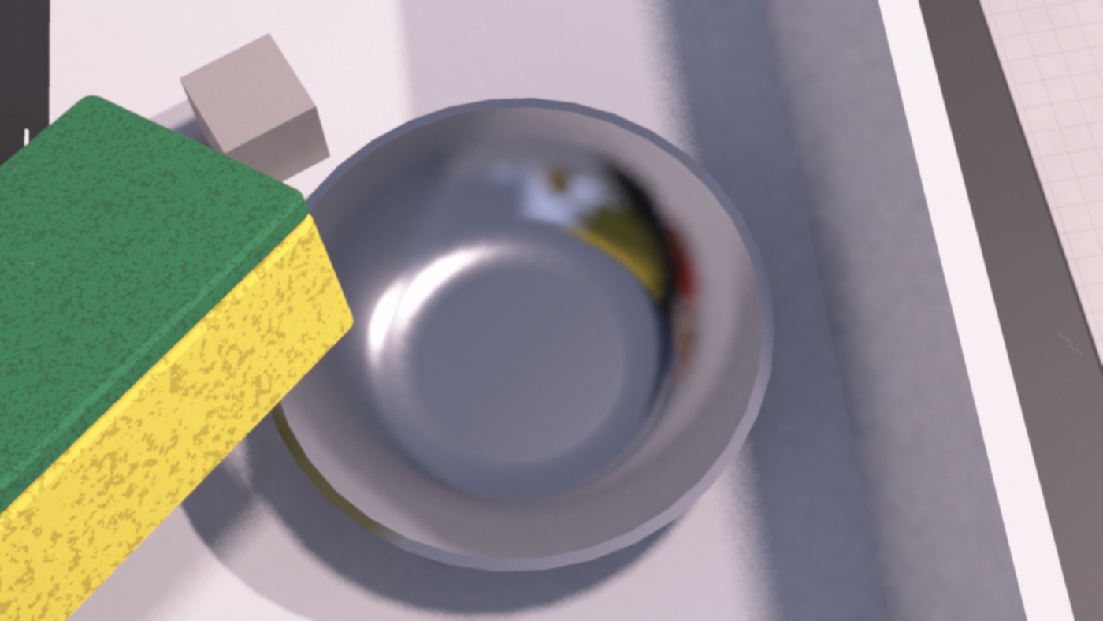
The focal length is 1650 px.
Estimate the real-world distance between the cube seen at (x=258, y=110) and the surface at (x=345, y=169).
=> about 3.4 cm
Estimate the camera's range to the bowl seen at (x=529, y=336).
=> about 45.2 cm
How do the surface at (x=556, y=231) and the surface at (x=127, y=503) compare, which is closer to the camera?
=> the surface at (x=127, y=503)
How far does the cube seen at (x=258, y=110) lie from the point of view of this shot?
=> about 45.5 cm
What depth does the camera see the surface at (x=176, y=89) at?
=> about 49.1 cm
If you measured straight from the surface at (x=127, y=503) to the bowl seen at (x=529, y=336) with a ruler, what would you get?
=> about 15.8 cm
